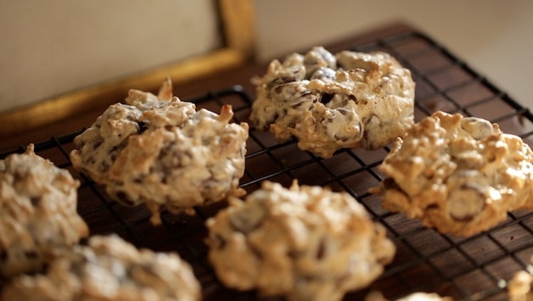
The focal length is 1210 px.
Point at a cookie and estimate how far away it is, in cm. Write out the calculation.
Pixel: (164, 153)
Edge pixels: (77, 147), (244, 158)
Size in the image = √((244 - 77)² + (158 - 147)²) = 167 px
True size ≈ 5.6 cm
Depth = focal length × true size / size in the image = 1210 × 5.6 / 167 = 40.6 cm
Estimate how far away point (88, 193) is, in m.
0.442
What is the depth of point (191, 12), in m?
0.560
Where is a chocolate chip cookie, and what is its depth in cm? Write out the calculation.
Pixel: (334, 99)
Edge pixels: (253, 103), (412, 99)
Size in the image = √((412 - 253)² + (103 - 99)²) = 159 px
True size ≈ 5.8 cm
Depth = focal length × true size / size in the image = 1210 × 5.8 / 159 = 44.1 cm
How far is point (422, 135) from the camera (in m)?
0.408
